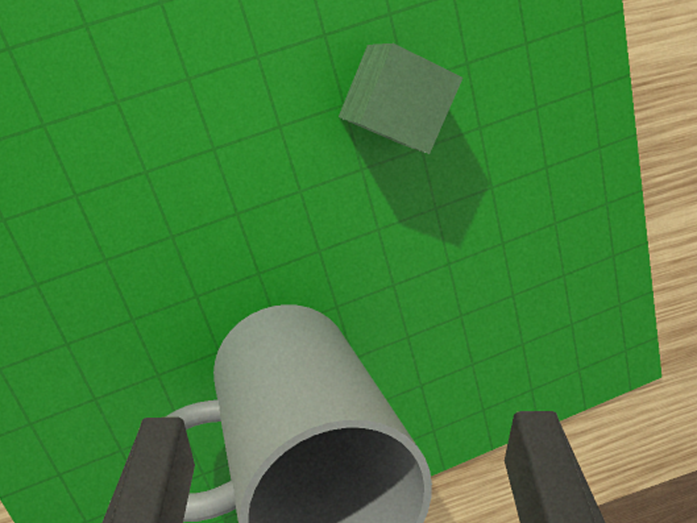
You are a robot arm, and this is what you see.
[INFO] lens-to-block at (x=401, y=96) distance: 10.4 inches
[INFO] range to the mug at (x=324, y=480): 11.3 inches
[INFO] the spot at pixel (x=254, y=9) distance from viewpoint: 10.7 inches
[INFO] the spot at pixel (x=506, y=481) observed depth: 15.4 inches
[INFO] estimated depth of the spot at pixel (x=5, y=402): 11.4 inches
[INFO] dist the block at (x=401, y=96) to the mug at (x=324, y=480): 6.8 inches
